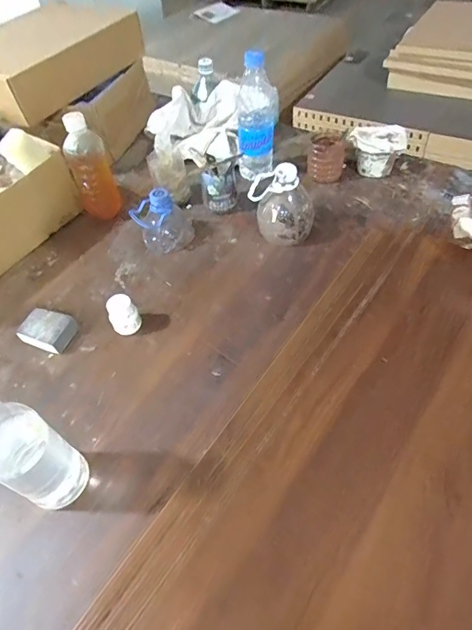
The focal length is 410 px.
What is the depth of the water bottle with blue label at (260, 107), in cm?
75.1
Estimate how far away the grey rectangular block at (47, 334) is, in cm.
59.2
